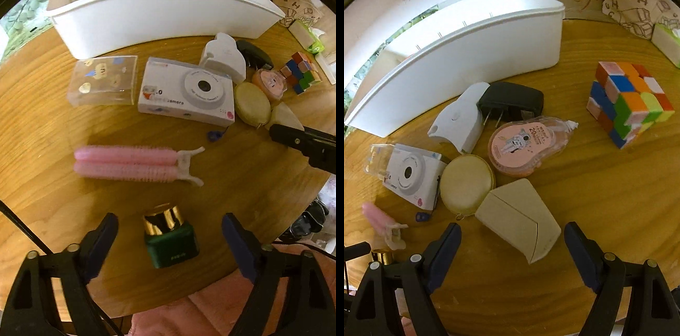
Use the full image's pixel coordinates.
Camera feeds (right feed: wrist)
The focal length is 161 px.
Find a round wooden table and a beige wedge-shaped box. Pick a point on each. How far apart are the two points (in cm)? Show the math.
Round wooden table: pixel (628, 205), depth ≈ 11.5 cm
Beige wedge-shaped box: pixel (518, 219), depth ≈ 11.1 cm
Offset across the image ≈ 9.8 cm
Depth offset = 11.5 − 11.1 = 0.4 cm
Straight-line distance = √(offset across the image² + depth offset²) = √(9.8² + 0.4²) = 9.8 cm
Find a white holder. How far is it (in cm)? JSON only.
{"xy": [461, 119], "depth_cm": 14.3}
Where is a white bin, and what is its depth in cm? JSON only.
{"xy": [469, 59], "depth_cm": 12.3}
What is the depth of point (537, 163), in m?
0.12
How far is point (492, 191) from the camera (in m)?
0.12
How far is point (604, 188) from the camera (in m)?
0.12
